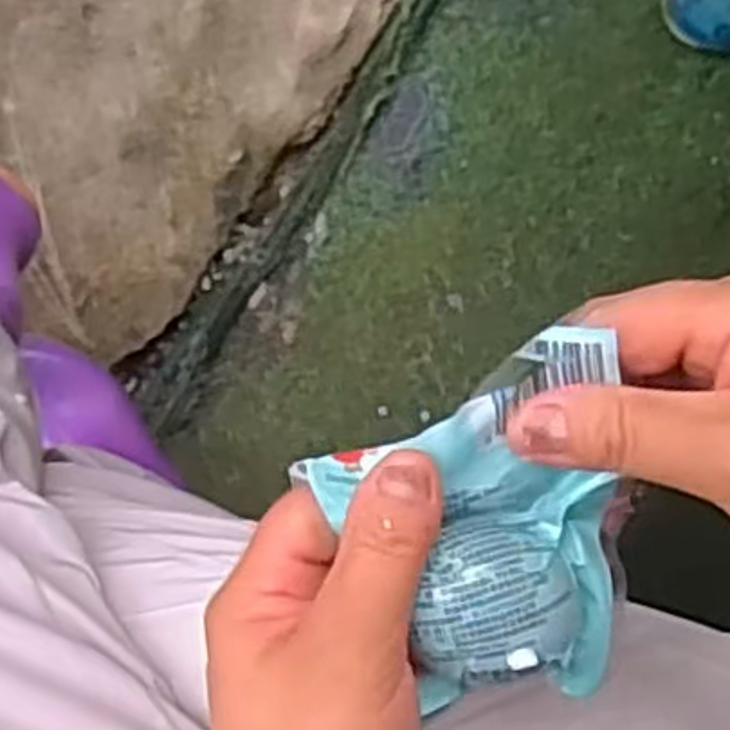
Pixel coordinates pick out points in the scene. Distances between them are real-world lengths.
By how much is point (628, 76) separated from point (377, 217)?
0.230 m

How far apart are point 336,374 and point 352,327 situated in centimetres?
4.1

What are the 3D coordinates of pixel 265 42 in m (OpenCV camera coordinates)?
(-0.079, -0.252, 0.959)

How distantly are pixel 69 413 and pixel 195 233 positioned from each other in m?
0.177

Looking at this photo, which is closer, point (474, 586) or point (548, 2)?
point (474, 586)

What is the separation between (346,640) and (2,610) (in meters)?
0.176

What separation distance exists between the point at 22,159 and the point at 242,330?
0.224m

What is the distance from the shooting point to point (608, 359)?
0.946 ft

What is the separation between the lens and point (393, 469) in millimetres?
279

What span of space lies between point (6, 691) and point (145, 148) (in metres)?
0.648

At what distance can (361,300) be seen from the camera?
3.284ft

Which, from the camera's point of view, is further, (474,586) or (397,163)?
(397,163)

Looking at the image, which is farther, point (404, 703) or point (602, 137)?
point (602, 137)

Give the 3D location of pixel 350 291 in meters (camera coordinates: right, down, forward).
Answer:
(-0.013, -0.061, 1.000)

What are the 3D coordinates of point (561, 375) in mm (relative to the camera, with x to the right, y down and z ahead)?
(47, 3, 292)

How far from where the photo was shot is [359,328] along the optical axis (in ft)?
3.292

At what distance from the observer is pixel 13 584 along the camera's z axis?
16.08 inches

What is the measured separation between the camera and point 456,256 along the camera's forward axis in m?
1.003

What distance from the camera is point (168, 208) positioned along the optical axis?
95.7 cm

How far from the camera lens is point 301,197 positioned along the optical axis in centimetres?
98.5

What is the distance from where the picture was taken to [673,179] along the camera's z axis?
3.229 ft
